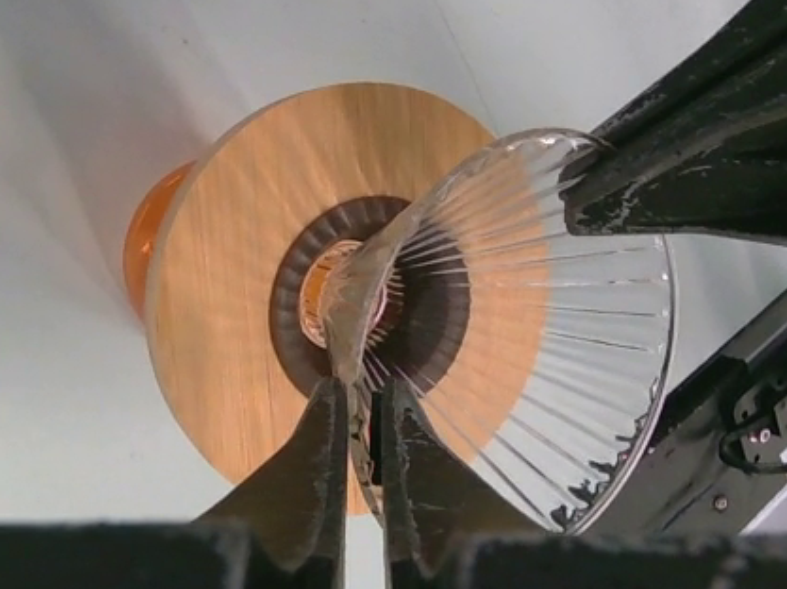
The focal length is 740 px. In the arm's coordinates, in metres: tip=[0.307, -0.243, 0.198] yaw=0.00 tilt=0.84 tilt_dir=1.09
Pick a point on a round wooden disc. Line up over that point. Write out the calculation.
Round wooden disc: pixel (319, 150)
Going straight down, the gripper lands at: (284, 349)
Offset right in the image: about 0.010 m
Offset up in the image: about 0.051 m
Image right, in the arm's axes = (cos(yaw), sin(yaw)) = (cos(0.00), sin(0.00)) = (1.000, 0.000)
Image up, in the arm's axes = (-sin(yaw), cos(yaw)) = (0.000, 1.000)
Move = offset right * image right + offset up * image up = 0.010 * (1.000, 0.000) + 0.051 * (0.000, 1.000) = (0.010, 0.051) m
Target = tip + move = (0.307, -0.243) + (0.010, 0.051) = (0.317, -0.192) m
Length of the move = sqrt(0.010^2 + 0.051^2) = 0.052 m
Already lined up (within 0.02 m)? 0.052 >= 0.02, so no
